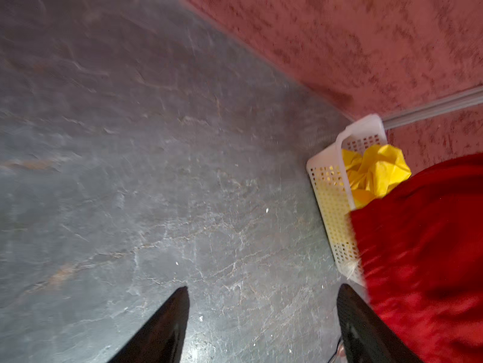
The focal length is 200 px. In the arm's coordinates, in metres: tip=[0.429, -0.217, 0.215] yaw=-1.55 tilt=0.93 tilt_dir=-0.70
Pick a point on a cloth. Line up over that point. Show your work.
Cloth: pixel (379, 170)
Spot straight below the gripper: (148, 250)
Error right in the image ≈ 0.408 m
Error up in the image ≈ 0.131 m
Image right, in the arm's axes = (cos(yaw), sin(yaw)) = (cos(-1.55), sin(-1.55)) = (0.021, -1.000)
Image up, in the arm's axes = (-sin(yaw), cos(yaw)) = (1.000, 0.021)
Move = error right · image right + error up · image up = 0.408 · (0.021, -1.000) + 0.131 · (1.000, 0.021) = (0.140, -0.405) m
New position = tip + move = (0.429, -0.217) + (0.140, -0.405) = (0.569, -0.622) m
Distance to move = √(0.140² + (-0.405)²) = 0.429 m
Lined up already (within 0.02 m)? 0.429 ≥ 0.02, so no
